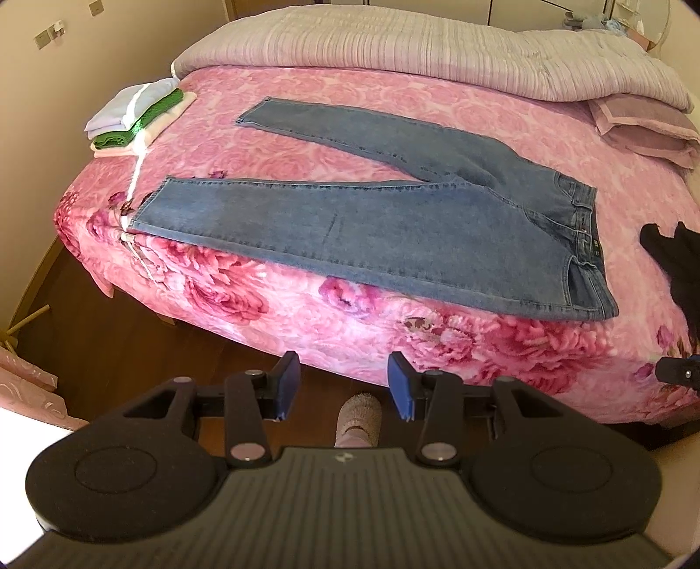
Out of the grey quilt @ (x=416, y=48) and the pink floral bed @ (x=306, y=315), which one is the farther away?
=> The grey quilt is further away.
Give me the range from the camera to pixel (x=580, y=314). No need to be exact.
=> Pixel (x=580, y=314) sits about 43 cm away.
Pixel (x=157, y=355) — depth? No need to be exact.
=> The camera is 97 cm from pixel (x=157, y=355).
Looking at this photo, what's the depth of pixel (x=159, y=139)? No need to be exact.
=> It's about 74 cm away.
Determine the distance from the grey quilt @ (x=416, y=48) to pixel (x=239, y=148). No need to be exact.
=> That's roughly 61 cm.
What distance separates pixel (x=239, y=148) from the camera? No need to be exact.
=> Maybe 68 cm.
